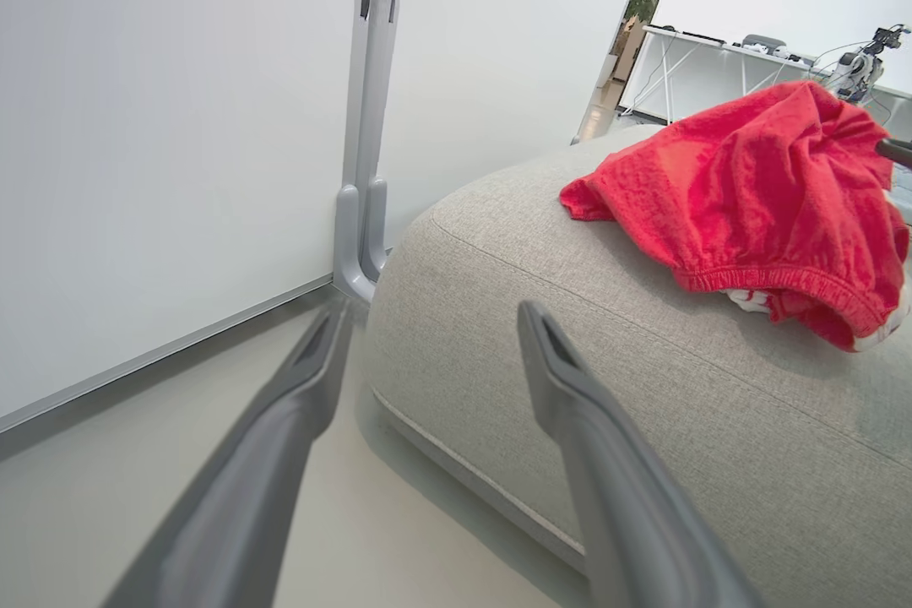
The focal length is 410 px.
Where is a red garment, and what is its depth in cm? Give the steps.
Position in the image: (743, 195)
Opposite edges: (713, 290), (793, 82)
Size in pixels = sqrt((793 - 713)^2 + (290 - 82)^2) = 223 px
Actual size: about 16.3 cm
Distance = focal length * actual size / size in pixels = 410 * 16.3 / 223 = 30.0 cm
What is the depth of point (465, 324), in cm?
36.0
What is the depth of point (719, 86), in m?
3.106
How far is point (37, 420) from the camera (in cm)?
47.7
